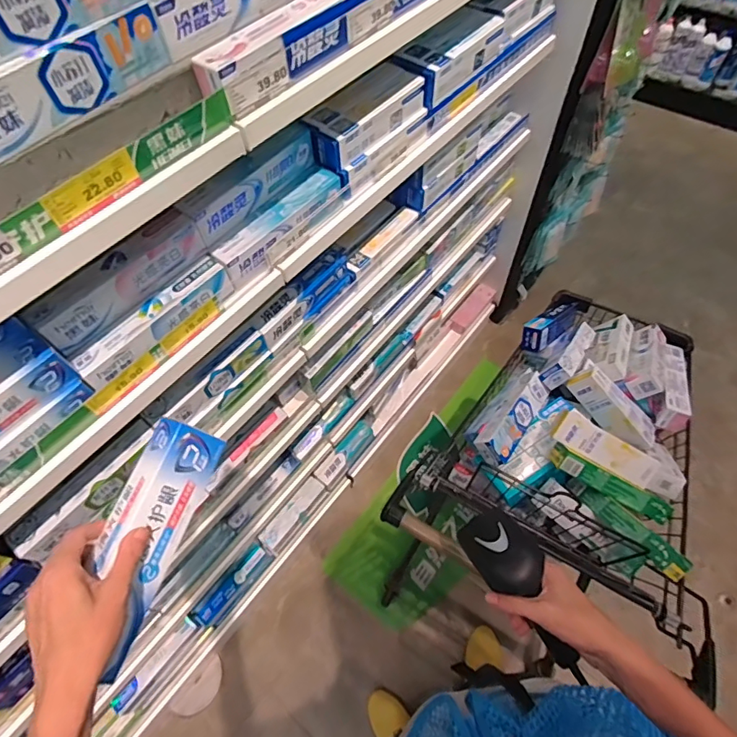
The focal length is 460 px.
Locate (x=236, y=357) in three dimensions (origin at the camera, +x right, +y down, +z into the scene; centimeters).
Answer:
(-22.2, -1.8, 76.9)

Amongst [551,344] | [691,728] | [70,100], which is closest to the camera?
[691,728]

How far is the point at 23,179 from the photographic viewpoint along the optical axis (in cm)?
42.3

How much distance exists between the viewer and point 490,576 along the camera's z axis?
0.493 meters

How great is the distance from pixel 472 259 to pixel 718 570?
3.865 feet

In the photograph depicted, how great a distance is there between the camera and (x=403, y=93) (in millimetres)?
754

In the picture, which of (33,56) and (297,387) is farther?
(297,387)

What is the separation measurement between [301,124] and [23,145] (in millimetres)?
380

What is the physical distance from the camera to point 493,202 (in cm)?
132.8

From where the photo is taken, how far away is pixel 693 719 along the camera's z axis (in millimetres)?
388

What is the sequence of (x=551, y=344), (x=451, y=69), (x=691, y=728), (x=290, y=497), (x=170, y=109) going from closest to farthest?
1. (x=691, y=728)
2. (x=170, y=109)
3. (x=451, y=69)
4. (x=551, y=344)
5. (x=290, y=497)

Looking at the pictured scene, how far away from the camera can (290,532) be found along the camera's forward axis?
1.332 meters

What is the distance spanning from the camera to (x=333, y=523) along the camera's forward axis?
1.477 m

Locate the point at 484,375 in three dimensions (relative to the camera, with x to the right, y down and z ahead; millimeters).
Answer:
(458, 28, 1808)

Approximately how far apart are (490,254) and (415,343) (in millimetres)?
446

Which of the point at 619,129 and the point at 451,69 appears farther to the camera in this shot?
the point at 619,129

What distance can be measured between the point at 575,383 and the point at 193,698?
135.3 centimetres

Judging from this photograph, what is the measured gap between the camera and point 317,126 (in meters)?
0.707

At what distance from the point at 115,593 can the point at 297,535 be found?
1.021 m

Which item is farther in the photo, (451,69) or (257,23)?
(451,69)

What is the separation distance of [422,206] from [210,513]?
31.28 inches

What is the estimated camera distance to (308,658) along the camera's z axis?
132.9cm

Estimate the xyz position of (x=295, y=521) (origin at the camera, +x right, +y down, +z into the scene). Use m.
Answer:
(-0.214, 0.448, 1.332)
